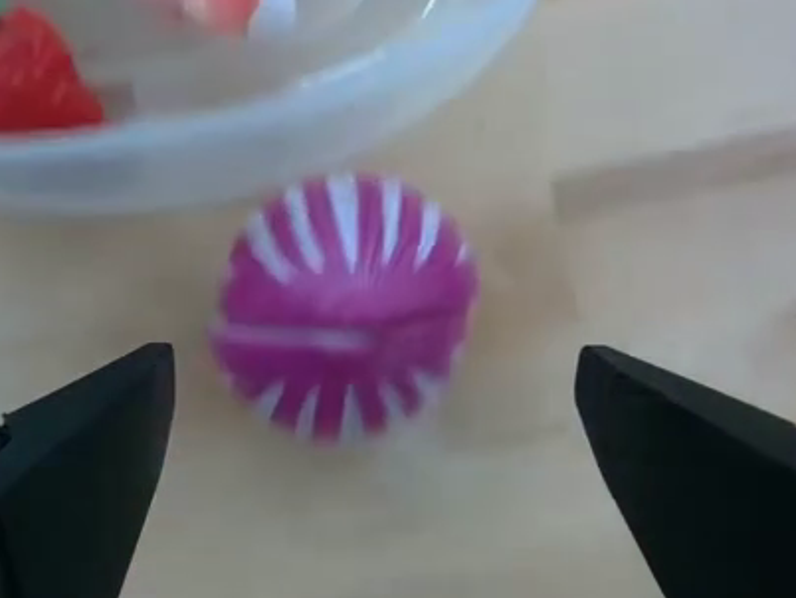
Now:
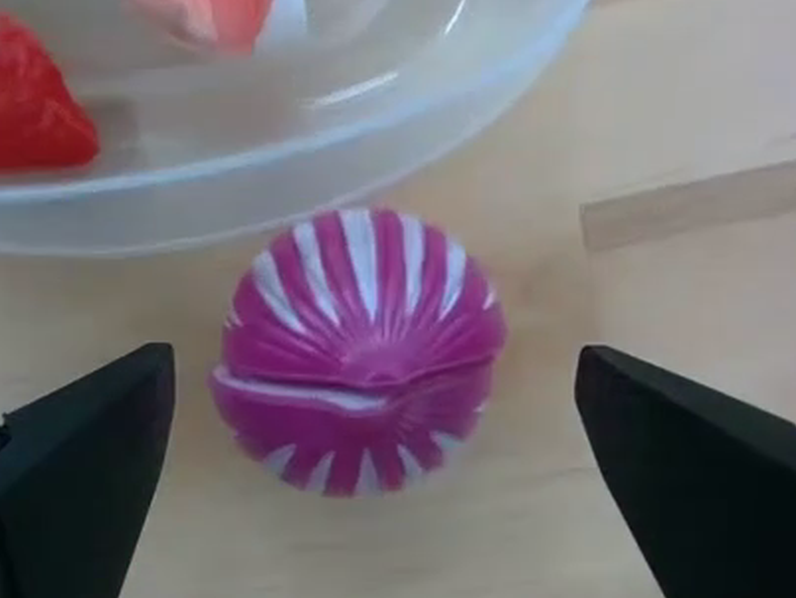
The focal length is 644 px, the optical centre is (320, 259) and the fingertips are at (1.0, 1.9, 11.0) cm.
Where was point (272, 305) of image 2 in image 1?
[263, 259]
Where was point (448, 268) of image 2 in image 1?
[423, 225]
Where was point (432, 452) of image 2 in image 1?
[412, 392]
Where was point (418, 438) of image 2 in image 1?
[398, 377]
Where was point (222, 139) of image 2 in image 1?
[217, 112]
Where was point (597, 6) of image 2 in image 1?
out of view
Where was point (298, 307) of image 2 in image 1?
[286, 260]
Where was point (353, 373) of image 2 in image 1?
[336, 315]
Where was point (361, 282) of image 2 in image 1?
[343, 237]
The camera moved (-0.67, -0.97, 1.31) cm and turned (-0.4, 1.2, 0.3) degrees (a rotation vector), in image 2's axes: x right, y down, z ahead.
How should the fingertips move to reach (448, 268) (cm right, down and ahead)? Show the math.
Same point in image 1: (423, 225)
Lens distortion: small
With the camera's turn undone = (423, 225) rotated by (0.4, -1.2, -0.3) degrees = (409, 220)
Disparity in y = 220 - 268 = -48 px
Pixels from centre = 220 - 259 = -39 px
Depth = (focal length * move down - pixels from centre * move ahead) / disparity = (644 * (-0.97) - (-39) * 1.31) / (-48) = (-624.68 - (-51.09)) / (-48) = -573.59 / (-48) = 11.9 cm
Right of the camera = (x - centre x) * depth / focal length = (448 - 320) * 11.9 / 644 = 2.4 cm
Down from the camera = (y - centre y) * depth / focal length = (268 - 259) * 11.9 / 644 = 0.2 cm
From the fingertips = (right, down, depth) - fingertips = (2.4, 0.2, 11.9) - (1.0, 1.9, 11.0) = (1.4, -1.7, 0.9) cm
Between the fingers? no
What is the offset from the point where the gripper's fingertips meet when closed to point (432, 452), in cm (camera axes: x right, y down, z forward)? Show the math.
Same point in image 1: (412, 392)
Lens distortion: small
With the camera's turn undone = (412, 392) rotated by (0.4, -1.2, -0.3) degrees = (399, 387)
Disparity in y = 387 - 452 = -65 px
Pixels from centre = 387 - 259 = 128 px
Depth = (focal length * move down - pixels from centre * move ahead) / disparity = (644 * (-0.97) - 128 * 1.31) / (-65) = (-624.68 - 167.68) / (-65) = -792.36 / (-65) = 12.2 cm
Right of the camera = (x - centre x) * depth / focal length = (432 - 320) * 12.2 / 644 = 2.1 cm
Down from the camera = (y - centre y) * depth / focal length = (452 - 259) * 12.2 / 644 = 3.7 cm
From the fingertips = (right, down, depth) - fingertips = (2.1, 3.7, 12.2) - (1.0, 1.9, 11.0) = (1.1, 1.8, 1.2) cm
Between the fingers? no
